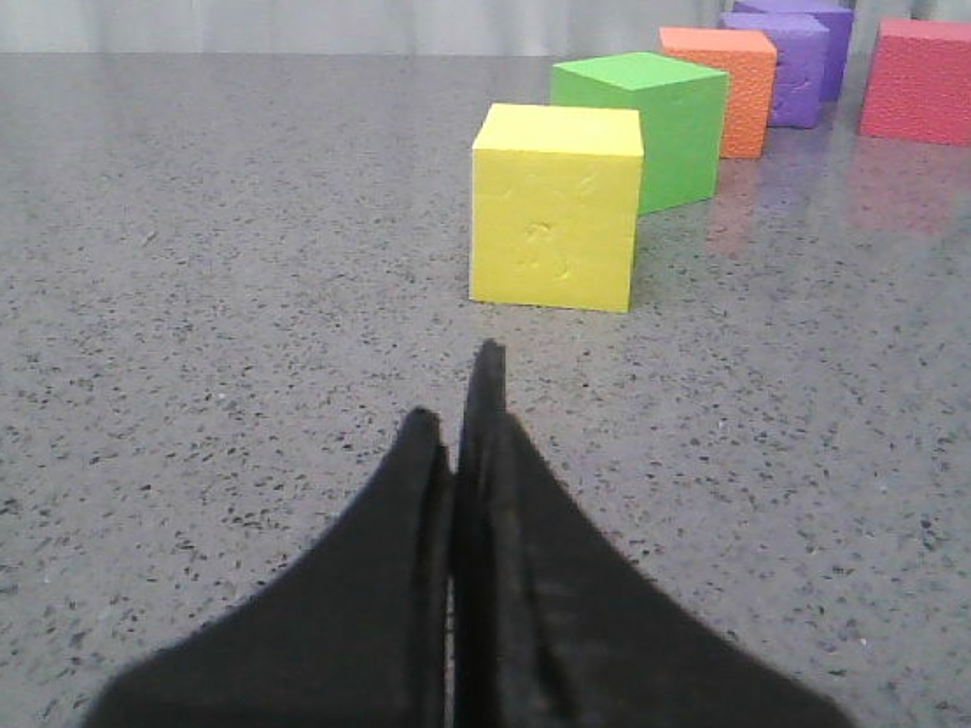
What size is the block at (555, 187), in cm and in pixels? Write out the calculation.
Real span ~ 7.9 cm
Opposite edges: (550, 305), (560, 108)
Span in the image = sqrt((560 - 550)**2 + (305 - 108)**2) = 197 px
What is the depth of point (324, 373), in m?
0.282
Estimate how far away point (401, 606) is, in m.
0.070
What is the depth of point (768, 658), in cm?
18.3
